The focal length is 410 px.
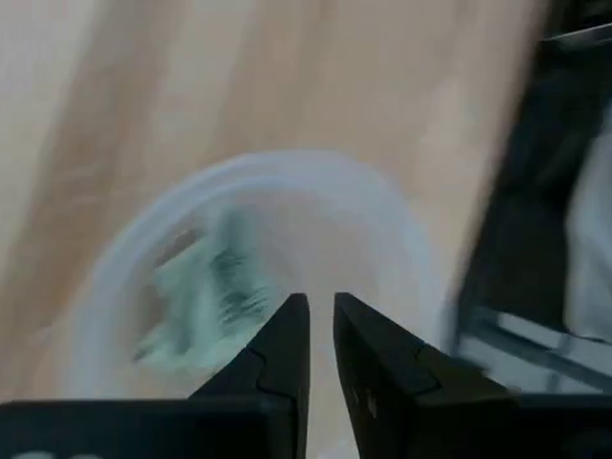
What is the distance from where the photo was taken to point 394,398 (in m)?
0.07

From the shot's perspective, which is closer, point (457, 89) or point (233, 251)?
point (233, 251)

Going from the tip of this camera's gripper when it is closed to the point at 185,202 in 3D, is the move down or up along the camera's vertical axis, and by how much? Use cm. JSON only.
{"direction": "up", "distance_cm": 3.0}

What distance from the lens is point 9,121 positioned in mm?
111

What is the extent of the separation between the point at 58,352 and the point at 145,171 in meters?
0.06

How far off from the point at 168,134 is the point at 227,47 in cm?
3.6

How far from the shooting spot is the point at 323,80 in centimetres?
15.7

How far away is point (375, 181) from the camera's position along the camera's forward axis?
0.17m

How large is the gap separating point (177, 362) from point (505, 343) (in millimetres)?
172

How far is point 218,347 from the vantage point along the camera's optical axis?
5.70 inches

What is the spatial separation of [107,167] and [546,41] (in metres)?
0.21

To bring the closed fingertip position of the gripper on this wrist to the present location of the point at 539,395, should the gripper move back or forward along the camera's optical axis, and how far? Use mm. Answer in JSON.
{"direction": "back", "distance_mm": 72}

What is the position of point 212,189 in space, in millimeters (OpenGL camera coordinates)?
(-32, 14, -141)

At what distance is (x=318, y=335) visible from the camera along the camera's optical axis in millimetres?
168

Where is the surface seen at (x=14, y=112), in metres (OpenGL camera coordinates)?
(-0.082, 0.033, -0.111)

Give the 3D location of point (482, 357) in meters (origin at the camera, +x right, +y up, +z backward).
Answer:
(0.090, -0.066, -0.217)

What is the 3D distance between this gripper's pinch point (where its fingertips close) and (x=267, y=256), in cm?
4.8

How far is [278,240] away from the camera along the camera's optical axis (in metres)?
0.15

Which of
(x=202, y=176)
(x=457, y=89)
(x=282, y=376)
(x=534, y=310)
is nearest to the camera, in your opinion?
(x=282, y=376)

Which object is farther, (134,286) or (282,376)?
(134,286)

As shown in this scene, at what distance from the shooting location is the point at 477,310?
0.693 feet

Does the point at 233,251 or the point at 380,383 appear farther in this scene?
the point at 233,251

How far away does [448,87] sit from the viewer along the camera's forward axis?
0.19m

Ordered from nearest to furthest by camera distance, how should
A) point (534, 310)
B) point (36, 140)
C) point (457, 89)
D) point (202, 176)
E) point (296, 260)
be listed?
point (36, 140), point (202, 176), point (296, 260), point (457, 89), point (534, 310)

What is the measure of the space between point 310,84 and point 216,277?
79mm

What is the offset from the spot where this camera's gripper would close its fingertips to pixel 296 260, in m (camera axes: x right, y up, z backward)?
(-0.007, 0.008, -0.049)

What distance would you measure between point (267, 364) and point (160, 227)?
81 mm
